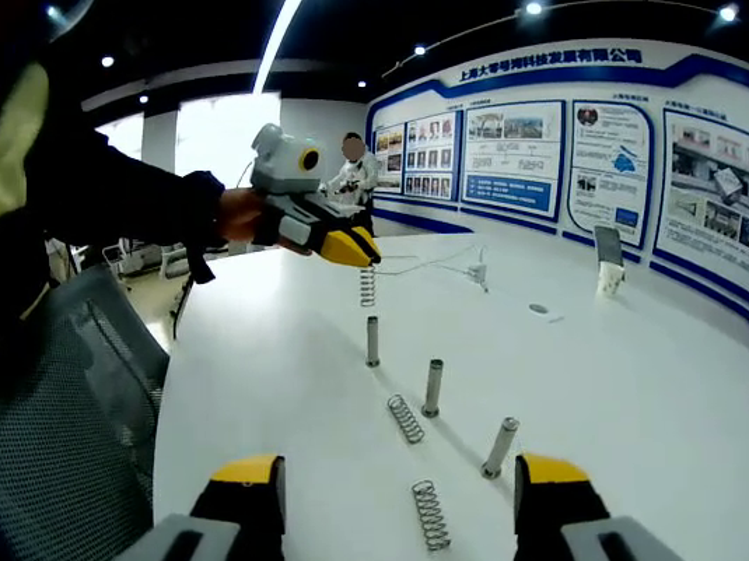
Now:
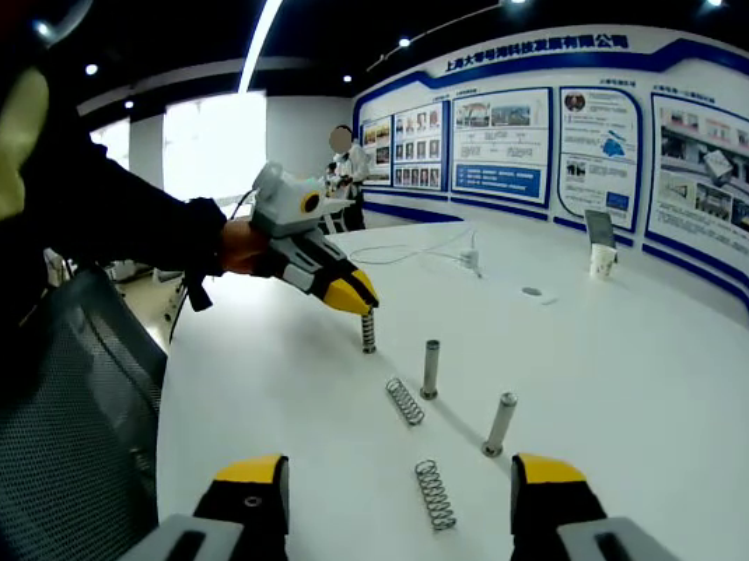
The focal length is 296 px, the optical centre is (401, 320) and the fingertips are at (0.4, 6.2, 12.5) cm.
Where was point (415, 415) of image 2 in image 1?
[416, 433]
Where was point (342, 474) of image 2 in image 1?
[339, 488]
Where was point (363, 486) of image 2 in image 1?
[360, 501]
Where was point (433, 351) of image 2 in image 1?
[436, 370]
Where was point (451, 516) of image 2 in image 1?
[446, 537]
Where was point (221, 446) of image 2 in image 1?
[219, 450]
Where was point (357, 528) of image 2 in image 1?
[353, 542]
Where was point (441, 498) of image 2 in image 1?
[437, 519]
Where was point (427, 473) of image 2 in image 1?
[425, 493]
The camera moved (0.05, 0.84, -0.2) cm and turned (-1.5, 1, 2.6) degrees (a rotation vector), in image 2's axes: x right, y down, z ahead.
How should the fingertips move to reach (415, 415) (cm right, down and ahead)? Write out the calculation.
Same point in image 1: (416, 433)
Lens distortion: small
Corrected for the turn = (416, 433) rotated by (1.5, -1, -2.6) degrees = (416, 423)
Parallax in y = 423 - 415 = 8 px, too small to triangulate
Depth by eye ≈ 24.1 cm
Right of the camera ≈ 1.2 cm
Down from the camera ≈ 8.0 cm
Offset = (right, down, depth) - fingertips = (1.2, 8.0, 24.1) - (0.4, 6.2, 12.5) = (0.8, 1.8, 11.6) cm
If I closed now, would that point be between the fingertips? no
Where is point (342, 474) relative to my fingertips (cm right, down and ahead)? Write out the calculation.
Same point in image 1: (339, 488)
Lens distortion: too large to triangulate
Depth by eye ≈ 19.0 cm
Right of the camera ≈ -4.3 cm
Down from the camera ≈ 11.2 cm
Offset = (right, down, depth) - fingertips = (-4.3, 11.2, 19.0) - (0.4, 6.2, 12.5) = (-4.7, 5.0, 6.5) cm
If I closed now, would that point be between the fingertips? no
